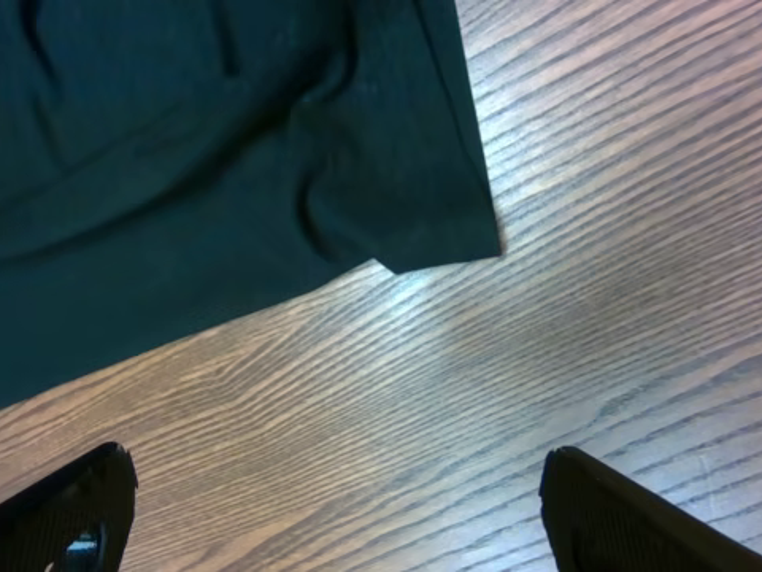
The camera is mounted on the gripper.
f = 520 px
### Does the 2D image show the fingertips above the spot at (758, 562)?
yes

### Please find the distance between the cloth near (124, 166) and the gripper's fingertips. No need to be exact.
248 mm

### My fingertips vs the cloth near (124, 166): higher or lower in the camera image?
lower

